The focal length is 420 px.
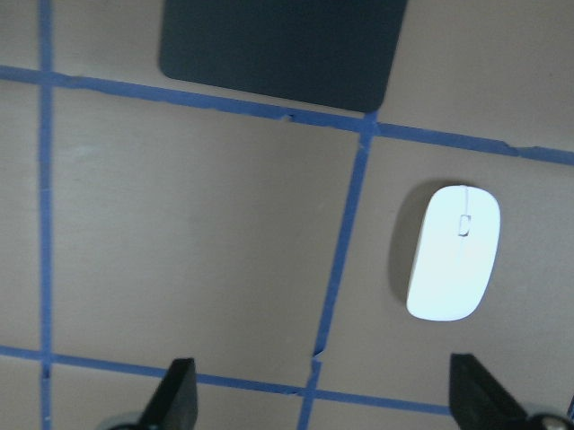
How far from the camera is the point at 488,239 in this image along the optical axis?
33.9 centimetres

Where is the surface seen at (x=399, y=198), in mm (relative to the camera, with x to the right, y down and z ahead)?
(92, -13, 343)

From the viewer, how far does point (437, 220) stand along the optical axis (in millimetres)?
336

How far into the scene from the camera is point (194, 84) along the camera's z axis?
0.319m

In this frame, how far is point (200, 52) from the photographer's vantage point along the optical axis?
312 mm

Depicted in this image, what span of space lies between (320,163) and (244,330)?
0.540 feet

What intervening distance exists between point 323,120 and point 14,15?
0.244m

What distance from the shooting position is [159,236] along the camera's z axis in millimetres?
354

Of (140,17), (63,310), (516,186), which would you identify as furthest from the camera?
(63,310)

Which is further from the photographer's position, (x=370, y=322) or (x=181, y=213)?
(x=370, y=322)

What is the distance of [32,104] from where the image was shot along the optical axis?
32.4 centimetres

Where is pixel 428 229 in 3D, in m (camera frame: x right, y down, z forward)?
(0.115, 0.012, 0.338)

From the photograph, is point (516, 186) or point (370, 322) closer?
point (516, 186)

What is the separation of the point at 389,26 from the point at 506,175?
0.151 metres

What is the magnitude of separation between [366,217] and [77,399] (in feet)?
1.059

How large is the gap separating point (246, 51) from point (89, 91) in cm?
12.5

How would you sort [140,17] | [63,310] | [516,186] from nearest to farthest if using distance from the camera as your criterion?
[140,17], [516,186], [63,310]

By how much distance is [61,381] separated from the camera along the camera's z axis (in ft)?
1.292

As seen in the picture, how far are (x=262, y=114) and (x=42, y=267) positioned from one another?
23.2cm

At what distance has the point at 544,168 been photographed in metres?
0.337

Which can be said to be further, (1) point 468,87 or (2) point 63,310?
(2) point 63,310

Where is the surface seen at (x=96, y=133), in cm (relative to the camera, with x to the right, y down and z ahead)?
(-15.0, -6.4, 33.0)

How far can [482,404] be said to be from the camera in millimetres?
118
